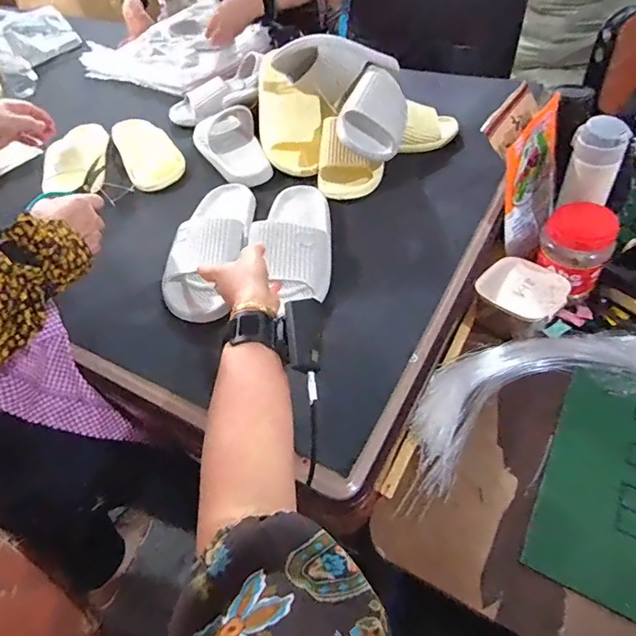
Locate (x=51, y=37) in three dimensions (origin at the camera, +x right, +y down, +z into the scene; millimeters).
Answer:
(-748, -788, 1305)

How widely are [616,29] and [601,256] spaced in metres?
0.978

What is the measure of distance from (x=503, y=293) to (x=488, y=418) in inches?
7.14

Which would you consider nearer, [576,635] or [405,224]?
[576,635]

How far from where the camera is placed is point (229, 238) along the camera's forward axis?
63.5 centimetres

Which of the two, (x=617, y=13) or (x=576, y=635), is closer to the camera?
(x=576, y=635)

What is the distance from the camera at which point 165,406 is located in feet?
1.784

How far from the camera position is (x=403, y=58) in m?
1.394

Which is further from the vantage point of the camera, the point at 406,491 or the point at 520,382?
the point at 520,382

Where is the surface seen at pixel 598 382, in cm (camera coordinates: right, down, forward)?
(37.4, 8.6, 62.0)

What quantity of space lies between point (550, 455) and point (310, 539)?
1.301 feet

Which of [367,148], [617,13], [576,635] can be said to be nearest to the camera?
[576,635]

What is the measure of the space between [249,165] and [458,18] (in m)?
0.848

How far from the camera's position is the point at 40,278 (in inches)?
18.30

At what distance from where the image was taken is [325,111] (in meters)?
0.821

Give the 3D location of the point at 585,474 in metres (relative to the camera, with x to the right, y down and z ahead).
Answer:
(0.317, 0.185, 0.550)

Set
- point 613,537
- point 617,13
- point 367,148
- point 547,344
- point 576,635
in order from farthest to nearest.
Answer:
point 617,13, point 367,148, point 547,344, point 613,537, point 576,635

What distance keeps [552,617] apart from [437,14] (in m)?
1.396

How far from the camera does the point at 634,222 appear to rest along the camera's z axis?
31.61 inches

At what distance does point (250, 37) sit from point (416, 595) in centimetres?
126.0

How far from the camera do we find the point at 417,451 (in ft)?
1.913

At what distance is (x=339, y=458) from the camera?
18.44 inches

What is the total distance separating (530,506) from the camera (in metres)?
0.533
